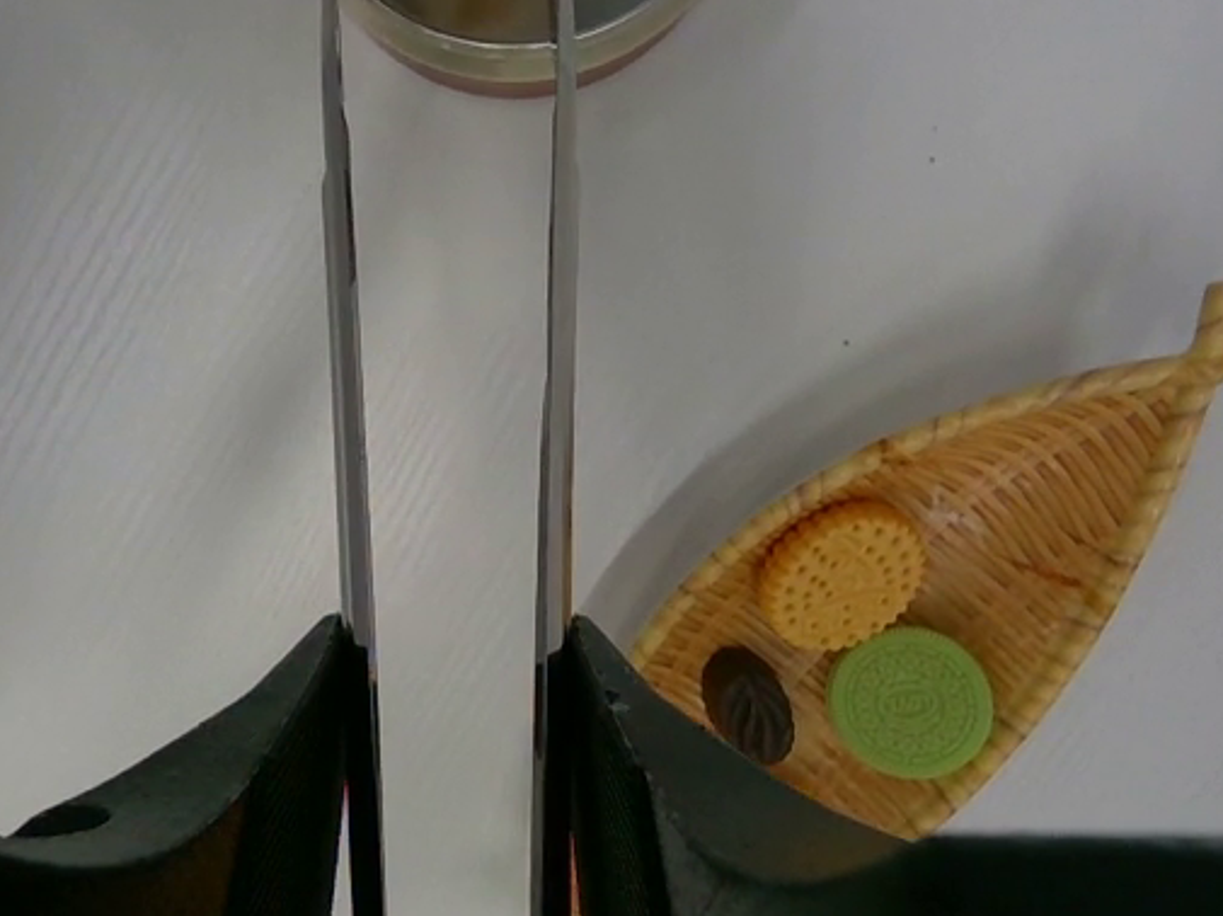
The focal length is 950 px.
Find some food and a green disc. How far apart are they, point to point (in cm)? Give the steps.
Food: pixel (843, 573), depth ~ 26.1 cm
Green disc: pixel (911, 713), depth ~ 27.2 cm
Offset across the image ~ 4.8 cm
Depth offset = 27.2 - 26.1 = 1.1 cm
Total distance = sqrt(offset across the image**2 + depth offset**2) = sqrt(4.8**2 + 1.1**2) = 4.9 cm
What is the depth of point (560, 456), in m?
0.29
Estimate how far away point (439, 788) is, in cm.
31.4
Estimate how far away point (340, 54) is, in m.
0.26
